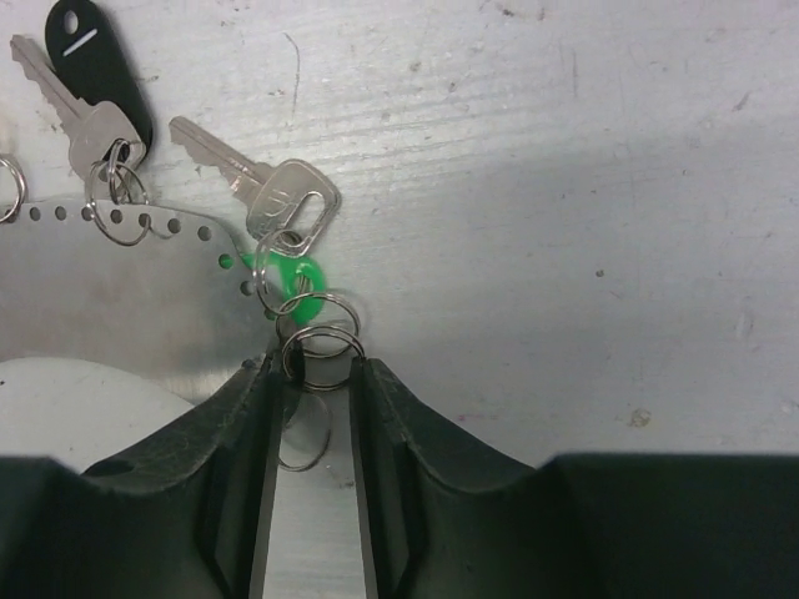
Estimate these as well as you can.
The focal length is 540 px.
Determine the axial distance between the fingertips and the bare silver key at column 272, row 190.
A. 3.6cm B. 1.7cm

A

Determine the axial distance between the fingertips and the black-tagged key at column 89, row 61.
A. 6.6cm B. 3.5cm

A

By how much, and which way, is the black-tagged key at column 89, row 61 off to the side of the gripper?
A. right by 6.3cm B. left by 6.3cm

B

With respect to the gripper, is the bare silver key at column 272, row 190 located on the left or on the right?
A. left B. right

A

